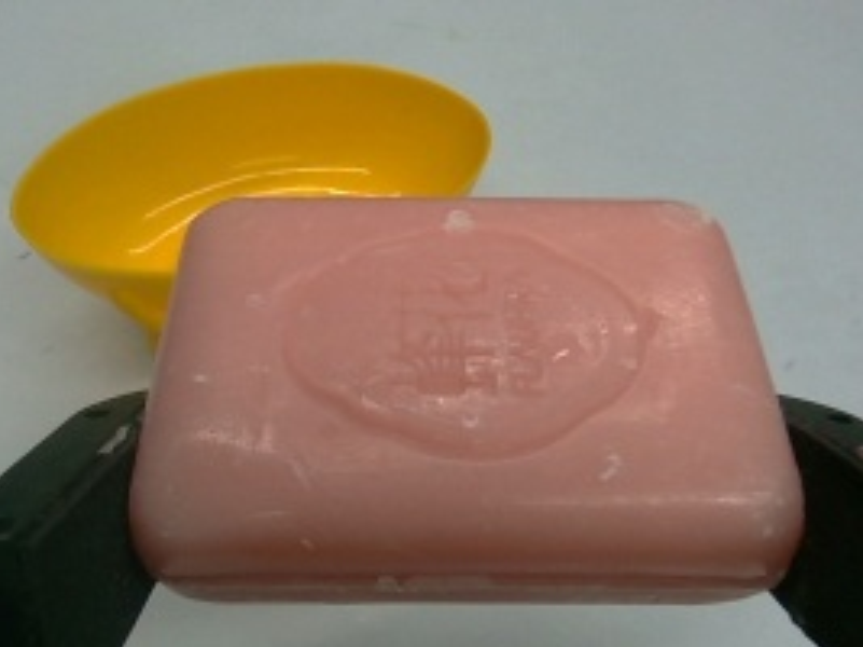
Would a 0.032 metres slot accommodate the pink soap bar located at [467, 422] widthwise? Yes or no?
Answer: no
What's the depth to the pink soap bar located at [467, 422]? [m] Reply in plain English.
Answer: Seen from the camera, the pink soap bar located at [467, 422] lies at a depth of 0.076 metres.
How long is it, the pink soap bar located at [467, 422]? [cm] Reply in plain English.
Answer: At its longest, the pink soap bar located at [467, 422] measures roughly 7.0 centimetres.
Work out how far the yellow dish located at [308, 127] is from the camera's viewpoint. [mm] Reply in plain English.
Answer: The distance between the lens and the yellow dish located at [308, 127] is 214 millimetres.
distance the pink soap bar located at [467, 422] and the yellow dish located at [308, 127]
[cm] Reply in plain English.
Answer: The distance separating the pink soap bar located at [467, 422] and the yellow dish located at [308, 127] is roughly 16.4 centimetres.
